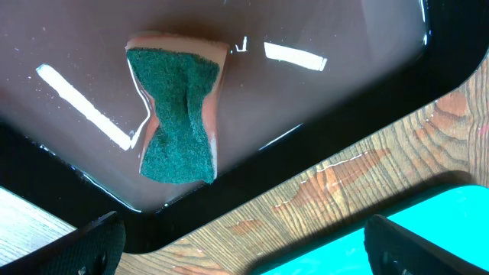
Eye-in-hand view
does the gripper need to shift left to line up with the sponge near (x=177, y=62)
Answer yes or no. yes
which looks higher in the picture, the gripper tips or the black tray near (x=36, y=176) In the picture, the black tray near (x=36, y=176) appears higher than the gripper tips.
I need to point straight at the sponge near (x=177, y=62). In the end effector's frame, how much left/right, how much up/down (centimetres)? You'd move 3.2 centimetres left and 5.2 centimetres up.
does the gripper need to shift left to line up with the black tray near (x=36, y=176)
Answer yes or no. yes
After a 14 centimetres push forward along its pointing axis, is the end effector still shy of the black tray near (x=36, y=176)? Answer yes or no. no
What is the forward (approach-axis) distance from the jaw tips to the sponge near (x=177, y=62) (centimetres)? The sponge near (x=177, y=62) is 5.4 centimetres ahead.
